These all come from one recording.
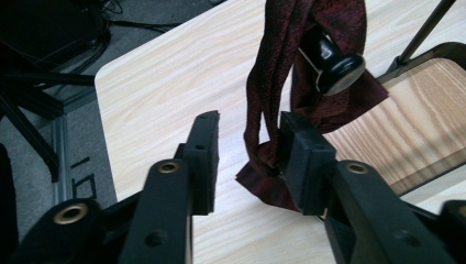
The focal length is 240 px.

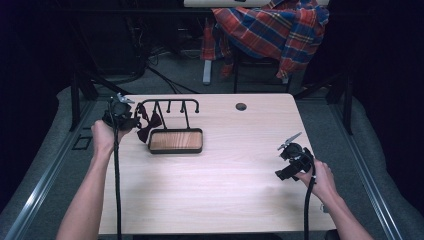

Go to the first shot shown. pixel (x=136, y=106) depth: 31.6 cm.
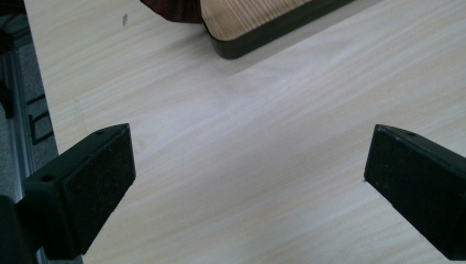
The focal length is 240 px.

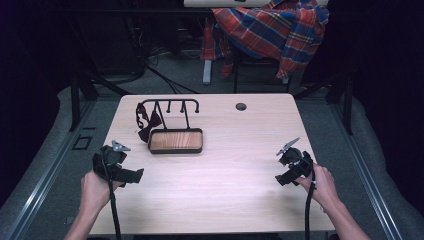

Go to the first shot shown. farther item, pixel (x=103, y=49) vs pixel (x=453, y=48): Pixel (x=103, y=49).
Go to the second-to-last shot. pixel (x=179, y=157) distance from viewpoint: 21.7 cm.
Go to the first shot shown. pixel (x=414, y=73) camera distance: 23.7 cm.
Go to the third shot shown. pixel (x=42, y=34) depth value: 27.9 cm.
